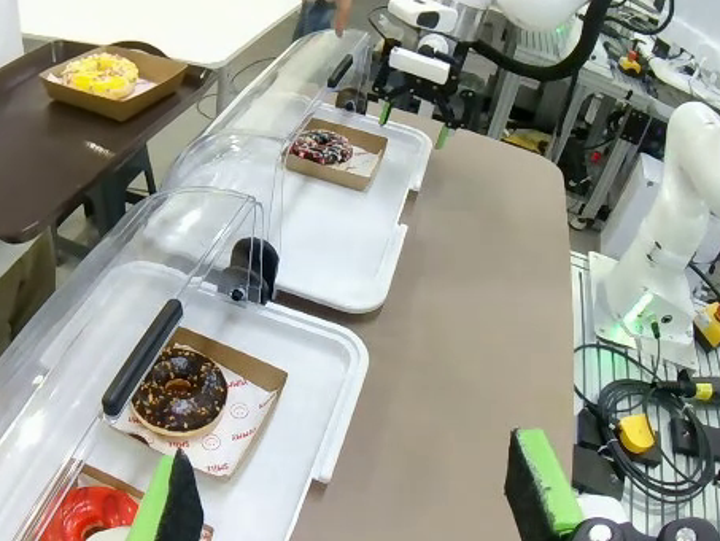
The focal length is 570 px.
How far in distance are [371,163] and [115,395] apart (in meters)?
0.62

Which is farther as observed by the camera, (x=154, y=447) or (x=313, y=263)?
(x=313, y=263)

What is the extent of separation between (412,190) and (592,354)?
37.5 centimetres

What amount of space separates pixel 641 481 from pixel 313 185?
598 mm

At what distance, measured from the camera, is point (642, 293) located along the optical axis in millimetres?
835

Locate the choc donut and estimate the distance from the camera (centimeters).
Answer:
[178,390], 48.3 centimeters

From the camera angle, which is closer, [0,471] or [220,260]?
[0,471]

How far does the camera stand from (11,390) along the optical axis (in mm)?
445

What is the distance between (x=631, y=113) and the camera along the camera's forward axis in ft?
6.35

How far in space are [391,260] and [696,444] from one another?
53.3cm

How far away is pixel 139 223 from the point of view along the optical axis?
0.62m

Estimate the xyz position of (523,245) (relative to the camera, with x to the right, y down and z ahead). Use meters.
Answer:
(0.232, -0.036, 0.790)

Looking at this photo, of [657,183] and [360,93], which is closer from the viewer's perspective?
[360,93]

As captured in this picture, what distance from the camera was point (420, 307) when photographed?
654 mm

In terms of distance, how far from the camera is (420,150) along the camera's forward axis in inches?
35.04

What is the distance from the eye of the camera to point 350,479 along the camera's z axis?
18.89 inches

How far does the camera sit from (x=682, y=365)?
32.75 inches

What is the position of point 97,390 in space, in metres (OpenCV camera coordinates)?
(-0.238, 0.108, 0.476)
